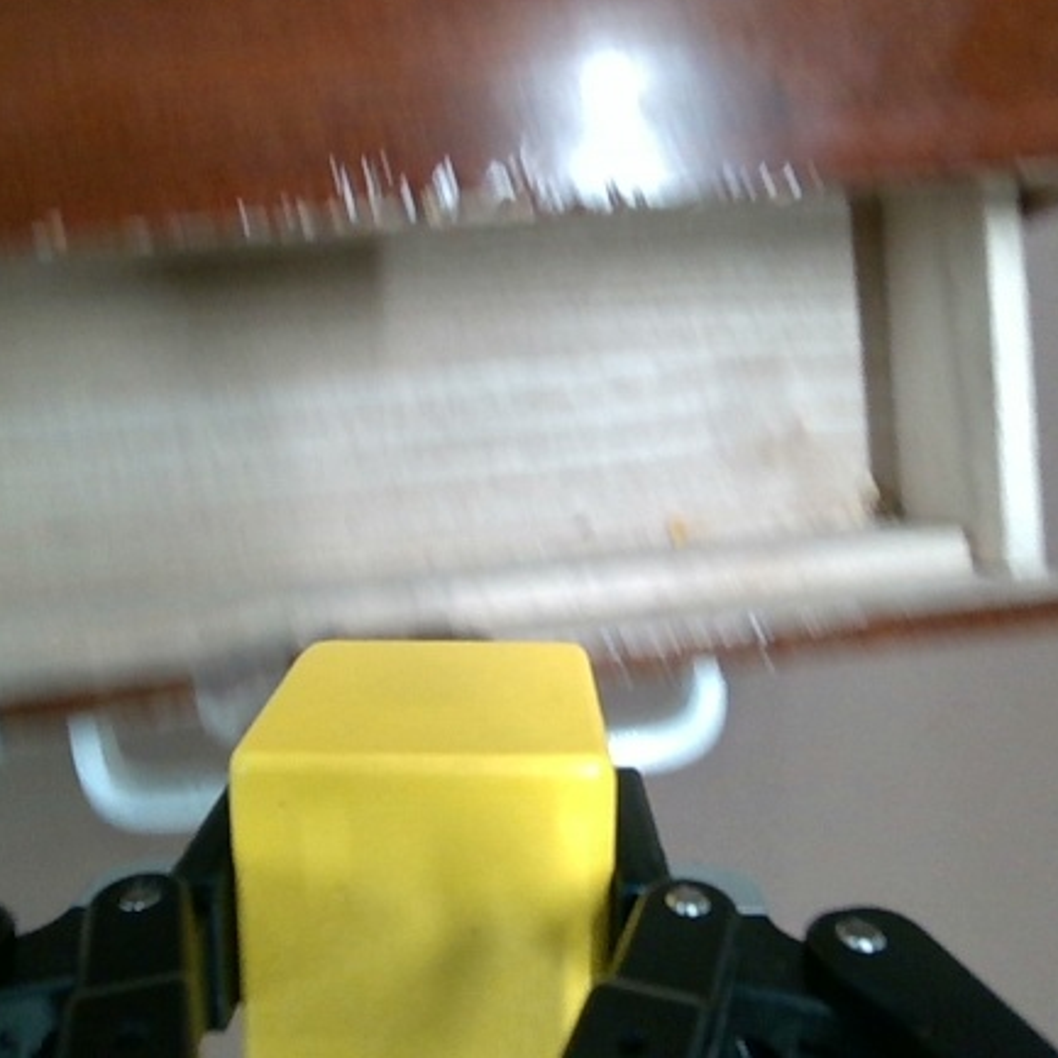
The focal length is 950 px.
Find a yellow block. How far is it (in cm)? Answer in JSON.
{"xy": [421, 788], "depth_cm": 12.1}
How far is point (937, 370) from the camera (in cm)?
25.9
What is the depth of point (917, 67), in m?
0.193
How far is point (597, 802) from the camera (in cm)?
12.1
